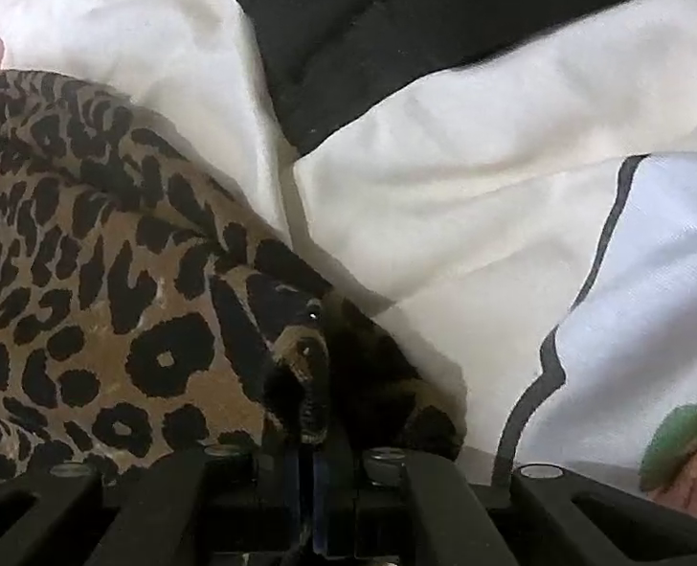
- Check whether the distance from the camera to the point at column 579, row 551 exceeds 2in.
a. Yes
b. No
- a.
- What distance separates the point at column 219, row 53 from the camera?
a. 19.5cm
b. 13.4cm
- a.
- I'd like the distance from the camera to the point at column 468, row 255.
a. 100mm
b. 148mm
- b.
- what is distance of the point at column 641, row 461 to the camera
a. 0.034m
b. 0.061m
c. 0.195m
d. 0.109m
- d.
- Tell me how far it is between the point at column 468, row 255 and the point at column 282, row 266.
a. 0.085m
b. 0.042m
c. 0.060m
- b.
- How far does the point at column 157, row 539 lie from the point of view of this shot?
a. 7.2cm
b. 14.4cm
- a.
